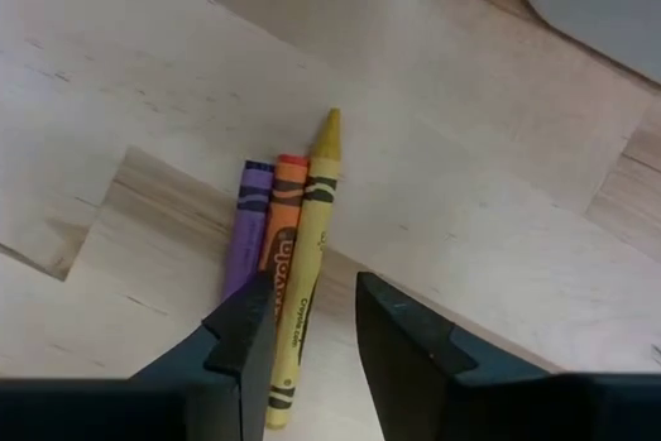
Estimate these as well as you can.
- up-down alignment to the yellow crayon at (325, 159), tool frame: up by 0.034 meters
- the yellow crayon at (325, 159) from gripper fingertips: 0.036 meters
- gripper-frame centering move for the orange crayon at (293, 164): left by 0.008 meters, up by 0.033 meters
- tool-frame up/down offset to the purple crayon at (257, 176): up by 0.030 meters
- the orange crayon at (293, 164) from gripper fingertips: 0.035 meters
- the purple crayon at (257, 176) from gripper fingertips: 0.036 meters
